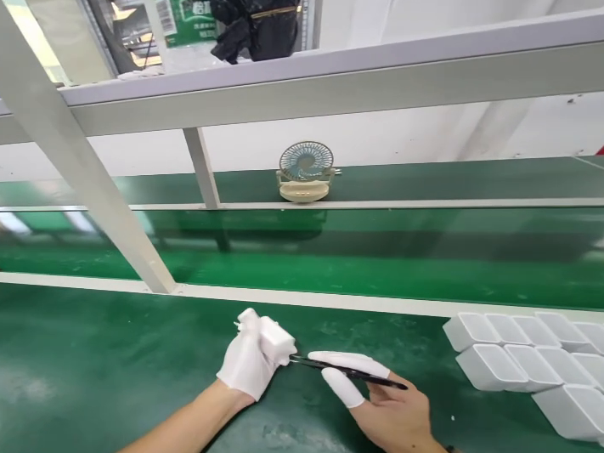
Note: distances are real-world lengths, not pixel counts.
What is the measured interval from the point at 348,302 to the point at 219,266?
30.1 centimetres

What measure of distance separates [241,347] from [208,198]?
2.122 feet

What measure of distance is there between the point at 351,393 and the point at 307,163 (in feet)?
2.440

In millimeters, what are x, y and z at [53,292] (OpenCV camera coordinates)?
(-555, 194, 463)

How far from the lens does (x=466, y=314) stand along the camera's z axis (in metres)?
0.471

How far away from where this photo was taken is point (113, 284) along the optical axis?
50.0 cm

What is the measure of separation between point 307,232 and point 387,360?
65.6cm

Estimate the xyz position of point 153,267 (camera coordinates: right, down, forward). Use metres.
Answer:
(-0.271, 0.096, 0.437)

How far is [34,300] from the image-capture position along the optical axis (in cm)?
45.0

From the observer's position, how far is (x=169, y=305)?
0.486 m

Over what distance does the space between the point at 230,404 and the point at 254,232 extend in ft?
2.559

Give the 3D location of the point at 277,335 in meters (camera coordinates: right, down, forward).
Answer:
(-0.029, 0.195, 0.347)

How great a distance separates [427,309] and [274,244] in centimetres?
59.2

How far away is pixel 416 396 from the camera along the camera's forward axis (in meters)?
0.271

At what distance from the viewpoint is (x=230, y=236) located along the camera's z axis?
3.194 feet

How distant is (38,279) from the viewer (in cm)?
51.3

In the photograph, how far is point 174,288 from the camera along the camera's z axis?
20.28 inches

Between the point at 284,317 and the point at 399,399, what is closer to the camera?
the point at 399,399

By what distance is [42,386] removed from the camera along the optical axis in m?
0.305
